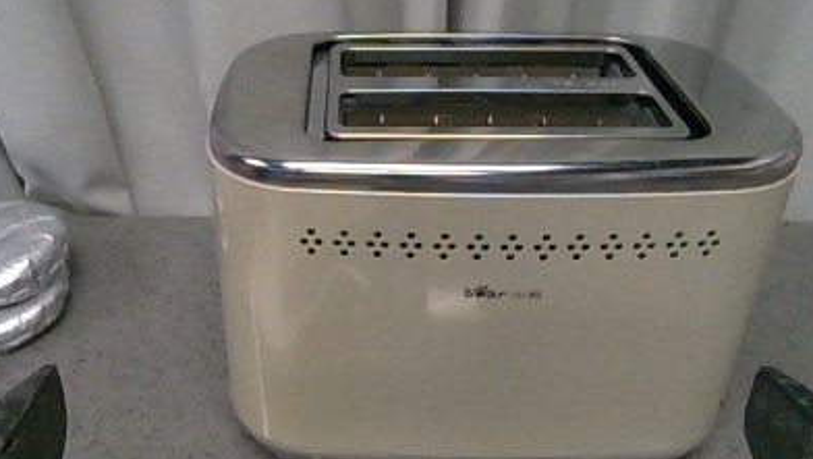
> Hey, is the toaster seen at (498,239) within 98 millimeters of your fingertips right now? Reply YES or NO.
NO
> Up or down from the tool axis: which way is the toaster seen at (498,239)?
down
